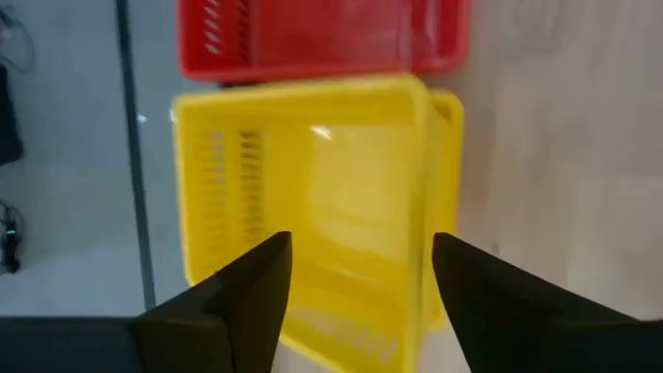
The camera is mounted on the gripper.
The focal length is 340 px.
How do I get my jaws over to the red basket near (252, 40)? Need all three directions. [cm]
The fingertips need to go 6.5 cm to the left, 7.3 cm up and 14.7 cm forward.
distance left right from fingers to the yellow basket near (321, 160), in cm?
Roughly 1.9 cm to the left for the yellow basket near (321, 160).
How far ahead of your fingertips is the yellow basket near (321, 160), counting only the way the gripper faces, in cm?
11.6 cm.
